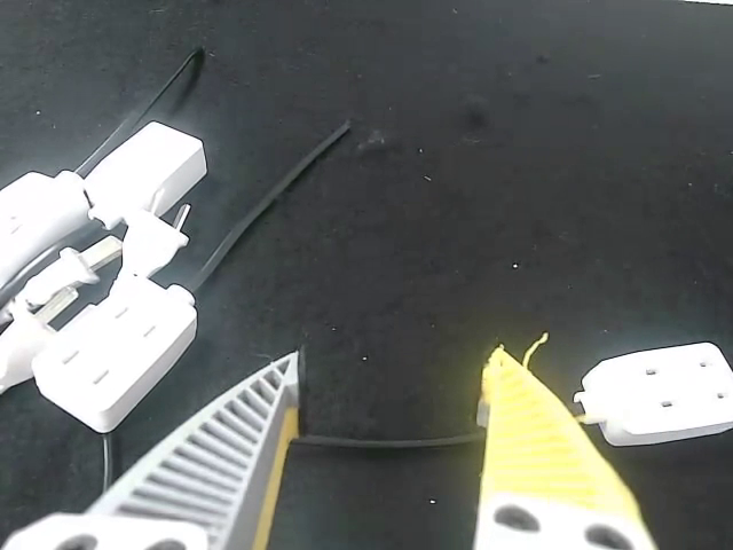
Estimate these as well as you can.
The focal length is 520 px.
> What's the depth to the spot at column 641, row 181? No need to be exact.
roughly 27 cm
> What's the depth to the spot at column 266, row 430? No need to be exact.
roughly 10 cm
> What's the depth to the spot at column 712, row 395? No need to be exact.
roughly 18 cm
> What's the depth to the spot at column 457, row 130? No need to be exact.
roughly 28 cm
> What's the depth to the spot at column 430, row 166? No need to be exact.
roughly 27 cm
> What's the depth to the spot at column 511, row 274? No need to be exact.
roughly 23 cm
